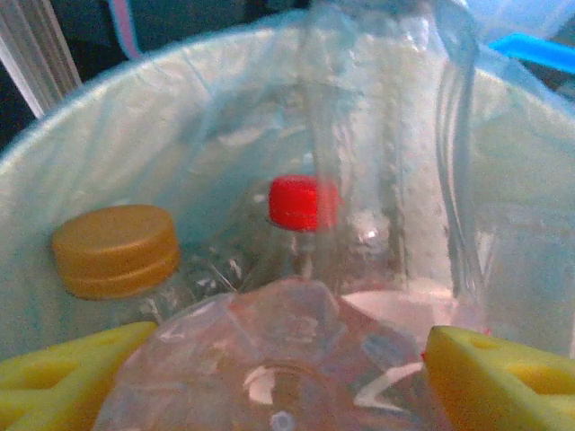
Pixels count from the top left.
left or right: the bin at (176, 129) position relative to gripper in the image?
left
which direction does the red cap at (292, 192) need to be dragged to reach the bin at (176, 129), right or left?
left
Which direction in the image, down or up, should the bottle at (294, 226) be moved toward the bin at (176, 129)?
up
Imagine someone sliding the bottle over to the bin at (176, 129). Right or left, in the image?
left
